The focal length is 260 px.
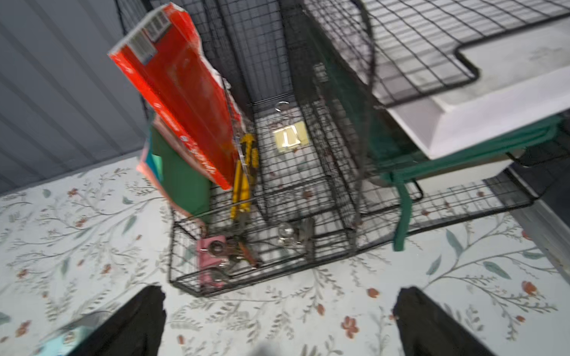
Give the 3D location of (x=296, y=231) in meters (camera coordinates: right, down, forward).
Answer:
(0.013, 0.061, 0.323)

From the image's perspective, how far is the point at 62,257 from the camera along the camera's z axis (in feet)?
1.27

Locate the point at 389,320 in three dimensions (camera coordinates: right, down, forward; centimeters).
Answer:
(10.8, 13.6, 27.8)

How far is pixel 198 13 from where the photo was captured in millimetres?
342

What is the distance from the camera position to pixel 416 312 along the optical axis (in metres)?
0.07

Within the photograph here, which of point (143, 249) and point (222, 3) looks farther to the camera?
point (143, 249)

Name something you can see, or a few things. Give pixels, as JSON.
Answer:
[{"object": "black wire rack", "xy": [245, 167]}]

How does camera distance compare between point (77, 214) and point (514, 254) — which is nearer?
point (514, 254)

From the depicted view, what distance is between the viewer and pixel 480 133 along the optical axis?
0.17 meters

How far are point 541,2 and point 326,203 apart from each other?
26.3 cm

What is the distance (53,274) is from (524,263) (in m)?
0.60

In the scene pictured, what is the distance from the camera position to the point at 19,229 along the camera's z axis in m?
0.43

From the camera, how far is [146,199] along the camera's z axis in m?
0.42

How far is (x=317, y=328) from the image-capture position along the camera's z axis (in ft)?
0.94

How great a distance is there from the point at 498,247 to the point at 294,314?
23.9cm

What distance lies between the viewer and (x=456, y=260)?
0.30 m

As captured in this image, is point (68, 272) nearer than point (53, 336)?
No

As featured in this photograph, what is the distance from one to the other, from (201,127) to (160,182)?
3.14 inches
